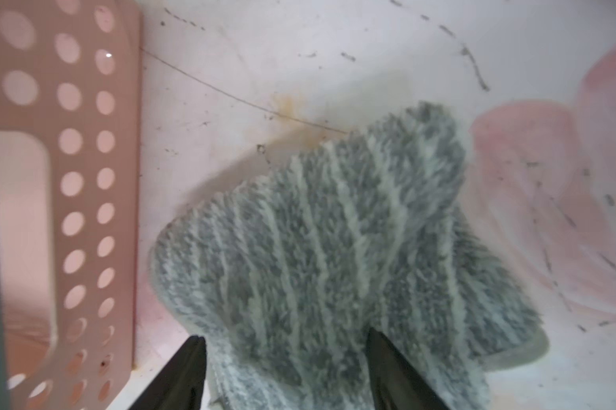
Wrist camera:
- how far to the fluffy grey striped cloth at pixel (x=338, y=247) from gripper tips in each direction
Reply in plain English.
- To get to the fluffy grey striped cloth at pixel (x=338, y=247): 0.018 m right, 0.034 m up and 0.011 m forward.
